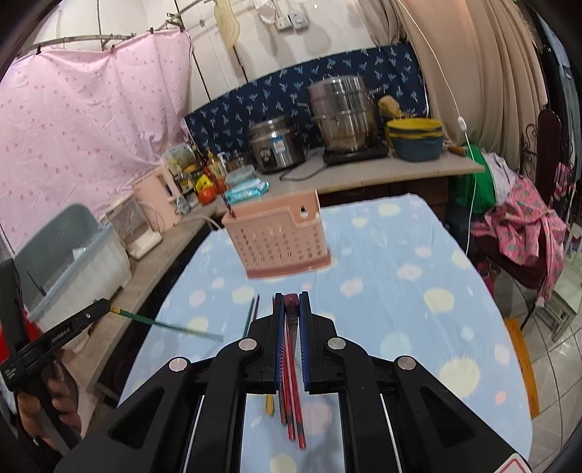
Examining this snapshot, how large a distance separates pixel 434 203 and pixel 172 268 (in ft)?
3.302

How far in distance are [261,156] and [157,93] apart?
0.767 metres

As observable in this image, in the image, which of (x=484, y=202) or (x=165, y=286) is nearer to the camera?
(x=165, y=286)

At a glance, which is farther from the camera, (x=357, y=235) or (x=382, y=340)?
(x=357, y=235)

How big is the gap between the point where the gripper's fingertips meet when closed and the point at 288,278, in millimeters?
329

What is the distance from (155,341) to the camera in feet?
1.303

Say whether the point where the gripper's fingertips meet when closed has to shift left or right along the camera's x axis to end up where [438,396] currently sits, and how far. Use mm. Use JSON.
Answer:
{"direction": "right", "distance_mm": 41}

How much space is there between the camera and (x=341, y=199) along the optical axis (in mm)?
785

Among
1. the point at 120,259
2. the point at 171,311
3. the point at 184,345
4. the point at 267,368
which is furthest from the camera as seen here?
the point at 120,259

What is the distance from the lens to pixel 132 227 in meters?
0.830

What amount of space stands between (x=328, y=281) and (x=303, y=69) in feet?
3.724

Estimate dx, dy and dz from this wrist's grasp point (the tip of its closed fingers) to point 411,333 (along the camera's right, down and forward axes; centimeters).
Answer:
(17.2, 9.3, 14.8)

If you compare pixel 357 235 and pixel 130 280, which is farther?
pixel 130 280

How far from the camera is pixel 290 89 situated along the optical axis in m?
1.023

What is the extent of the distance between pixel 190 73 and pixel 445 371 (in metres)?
1.793

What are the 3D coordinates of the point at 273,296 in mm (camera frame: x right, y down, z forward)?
(-37, 99, 421)

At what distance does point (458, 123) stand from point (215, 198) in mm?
1131

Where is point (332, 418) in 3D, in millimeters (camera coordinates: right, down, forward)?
(50, 218, 217)

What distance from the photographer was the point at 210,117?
118.5 cm

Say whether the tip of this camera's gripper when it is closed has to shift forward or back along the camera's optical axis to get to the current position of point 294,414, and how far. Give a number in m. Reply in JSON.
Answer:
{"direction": "forward", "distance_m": 0.104}

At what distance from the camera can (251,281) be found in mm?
478

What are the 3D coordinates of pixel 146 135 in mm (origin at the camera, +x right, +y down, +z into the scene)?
(-800, -596, 942)

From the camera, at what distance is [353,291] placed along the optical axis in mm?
379

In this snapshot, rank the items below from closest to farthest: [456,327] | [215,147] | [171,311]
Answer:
[456,327] → [171,311] → [215,147]

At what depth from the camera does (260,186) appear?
0.865m

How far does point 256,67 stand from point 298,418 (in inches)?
61.05

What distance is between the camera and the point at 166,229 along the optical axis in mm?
826
